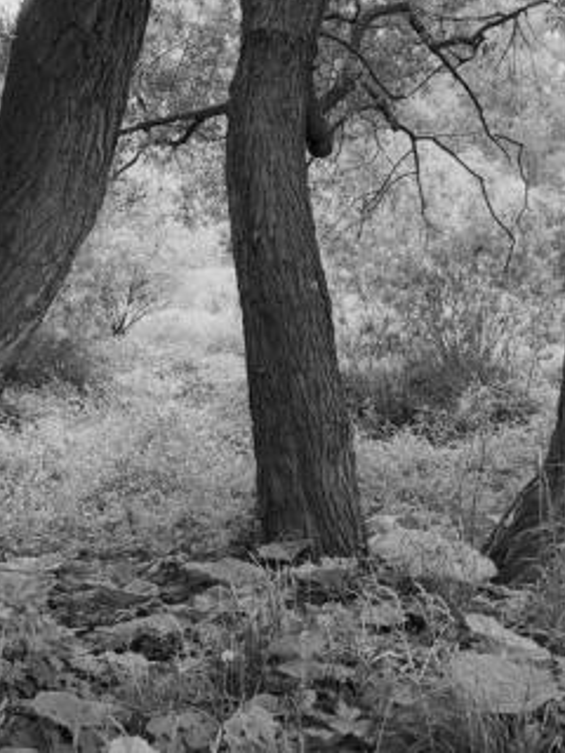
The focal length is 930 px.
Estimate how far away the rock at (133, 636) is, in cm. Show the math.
Edge pixels: (94, 632), (184, 640)
True size ≈ 31.3 cm
Size in pixels = √((184 − 94)² + (640 − 632)²) = 90 px
Distance = focal length × true size / size in pixels = 930 × 31.3 / 90 = 323.4 cm
